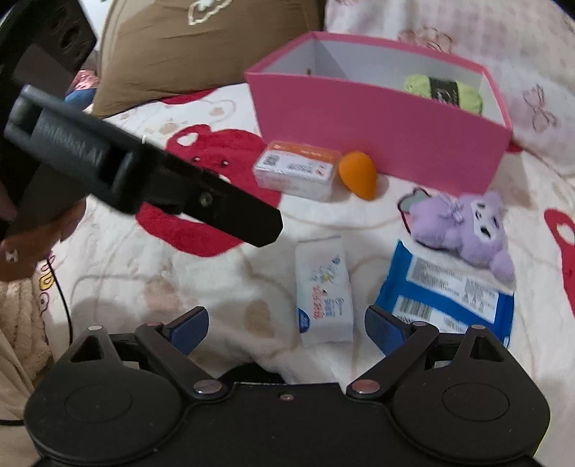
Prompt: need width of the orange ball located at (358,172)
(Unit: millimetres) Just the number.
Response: 49

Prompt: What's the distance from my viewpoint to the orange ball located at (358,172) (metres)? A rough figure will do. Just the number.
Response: 0.26

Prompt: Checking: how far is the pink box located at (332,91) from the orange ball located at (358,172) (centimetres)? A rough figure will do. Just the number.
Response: 9

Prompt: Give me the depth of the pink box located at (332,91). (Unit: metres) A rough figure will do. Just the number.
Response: 0.22

